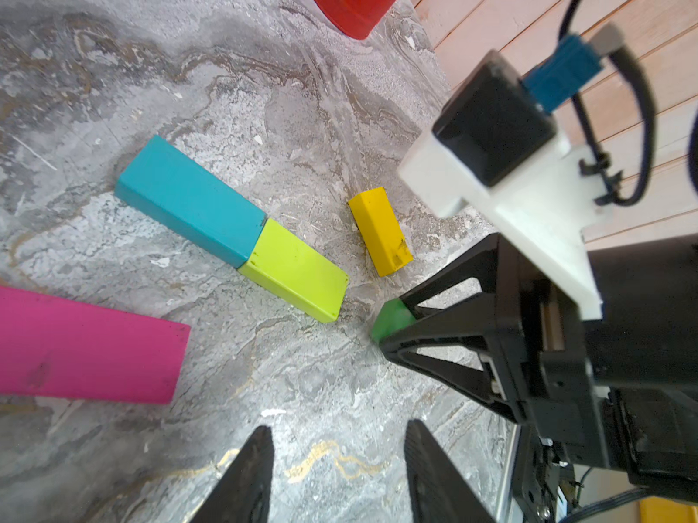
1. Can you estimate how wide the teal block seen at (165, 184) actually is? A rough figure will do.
3 centimeters
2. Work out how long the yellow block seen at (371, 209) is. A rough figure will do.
6 centimeters
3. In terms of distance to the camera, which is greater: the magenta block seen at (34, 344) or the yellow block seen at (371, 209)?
The yellow block
